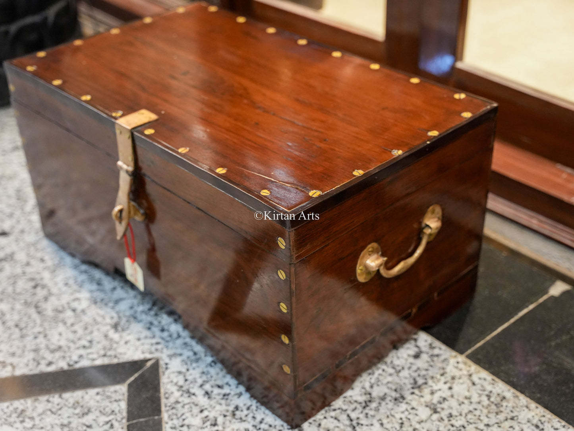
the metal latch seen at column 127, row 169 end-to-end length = 0.18 m
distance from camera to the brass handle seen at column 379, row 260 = 1.39 m
